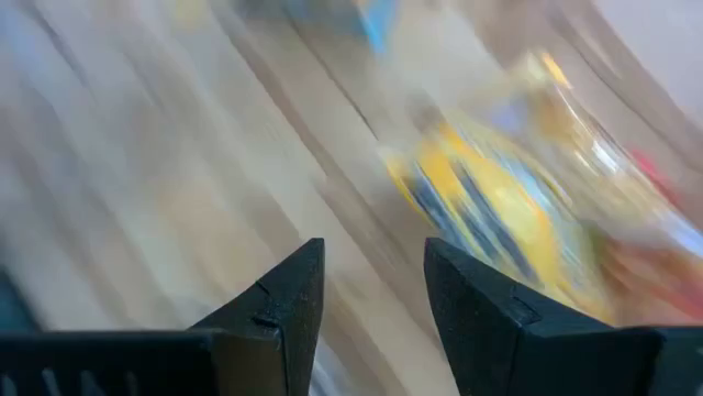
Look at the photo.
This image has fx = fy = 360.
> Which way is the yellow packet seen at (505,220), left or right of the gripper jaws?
right
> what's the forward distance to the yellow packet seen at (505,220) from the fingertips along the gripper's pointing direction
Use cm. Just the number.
6.5
